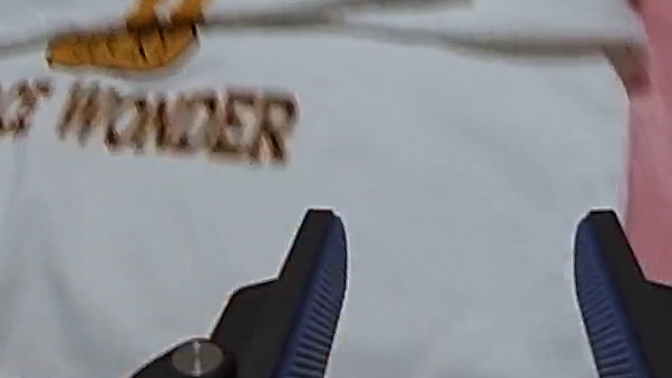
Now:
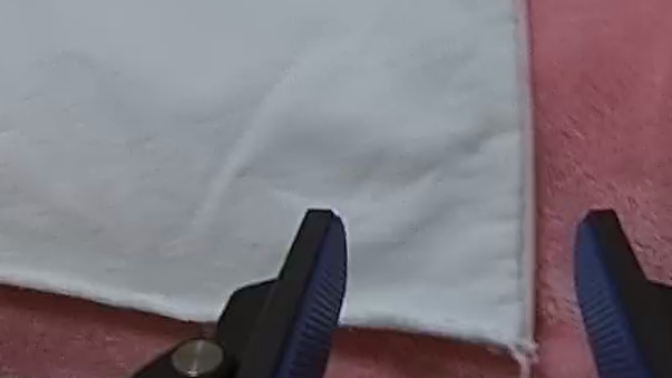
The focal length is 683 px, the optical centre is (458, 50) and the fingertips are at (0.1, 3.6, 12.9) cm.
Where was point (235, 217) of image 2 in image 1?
out of view
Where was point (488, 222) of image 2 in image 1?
out of view
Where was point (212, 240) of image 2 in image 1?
out of view
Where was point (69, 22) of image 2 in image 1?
[238, 250]
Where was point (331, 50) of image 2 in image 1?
[480, 322]
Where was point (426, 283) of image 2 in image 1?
out of view
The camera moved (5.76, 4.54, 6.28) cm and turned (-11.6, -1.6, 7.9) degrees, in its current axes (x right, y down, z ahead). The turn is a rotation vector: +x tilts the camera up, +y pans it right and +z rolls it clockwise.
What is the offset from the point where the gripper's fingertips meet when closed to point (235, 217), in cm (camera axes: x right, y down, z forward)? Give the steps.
Same point in image 1: out of view, so can't triangulate
Estimated depth: about 16.2 cm
Right of the camera: about -5.6 cm
Down from the camera: about 4.2 cm
From the fingertips = (right, down, depth) - fingertips = (-5.6, 4.2, 16.2) - (0.1, 3.6, 12.9) = (-5.7, 0.6, 3.3) cm
Is that point where the fingertips would close? no
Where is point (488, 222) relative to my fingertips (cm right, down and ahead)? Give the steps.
Same point in image 1: out of view, so can't triangulate
Estimated depth: about 15.2 cm
Right of the camera = (x - centre x) * depth / focal length = (488 - 458) * 15.2 / 683 = 0.7 cm
Down from the camera = (y - centre y) * depth / focal length = (222 - 50) * 15.2 / 683 = 3.8 cm
From the fingertips = (right, down, depth) - fingertips = (0.7, 3.8, 15.2) - (0.1, 3.6, 12.9) = (0.6, 0.2, 2.3) cm
Is that point where the fingertips would close? no
